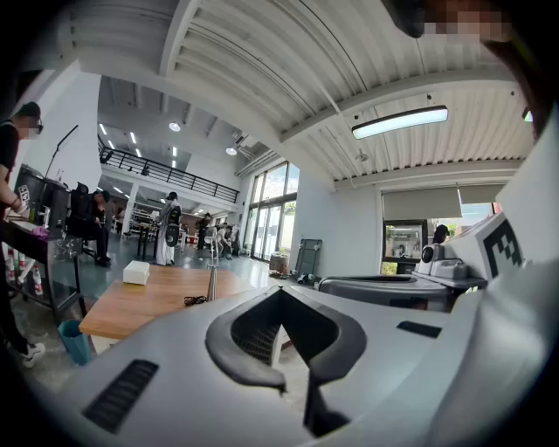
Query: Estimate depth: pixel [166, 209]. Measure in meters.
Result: Looks like 2.312m.
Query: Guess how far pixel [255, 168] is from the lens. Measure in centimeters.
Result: It's 676.8cm away.
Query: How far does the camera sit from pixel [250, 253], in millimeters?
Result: I'd estimate 6202mm.
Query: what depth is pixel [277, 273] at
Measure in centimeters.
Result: About 351.0cm from the camera.
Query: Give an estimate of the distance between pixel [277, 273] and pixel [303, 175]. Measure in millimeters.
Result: approx 3298mm
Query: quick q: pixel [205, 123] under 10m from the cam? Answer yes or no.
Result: Yes
